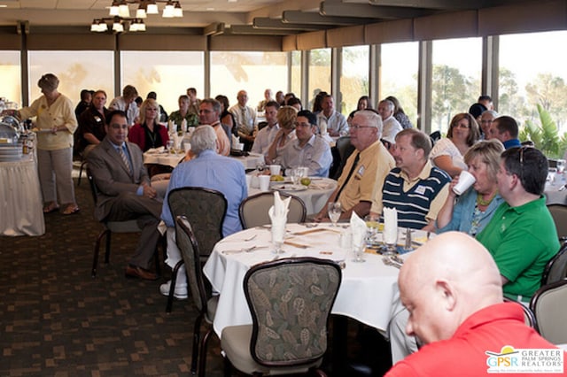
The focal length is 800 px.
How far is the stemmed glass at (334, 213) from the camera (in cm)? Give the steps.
Endpoints: (334, 202), (335, 225)
Actual size ≈ 14.5 cm
Apparent size = √((335 − 334)² + (225 − 202)²) = 23 px
Distance from the camera = focal length × actual size ÷ apparent size = 800 × 14.5 ÷ 23 = 504.3 cm
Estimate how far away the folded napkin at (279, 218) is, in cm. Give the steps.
Endpoints: (280, 195), (272, 242)
Actual size ≈ 25.6 cm
Apparent size = √((280 − 272)² + (242 − 195)²) = 48 px
Distance from the camera = focal length × actual size ÷ apparent size = 800 × 25.6 ÷ 48 = 426.7 cm
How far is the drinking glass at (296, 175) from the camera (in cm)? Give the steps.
Endpoints: (296, 167), (296, 185)
Actual size ≈ 16.2 cm
Apparent size = 185 − 167 = 18 px
Distance from the camera = focal length × actual size ÷ apparent size = 800 × 16.2 ÷ 18 = 720.0 cm
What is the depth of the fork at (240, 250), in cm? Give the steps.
Endpoints: (222, 253), (258, 248)
Actual size ≈ 19.8 cm
Apparent size = √((258 − 222)² + (253 − 248)²) = 36 px
Distance from the camera = focal length × actual size ÷ apparent size = 800 × 19.8 ÷ 36 = 440.0 cm
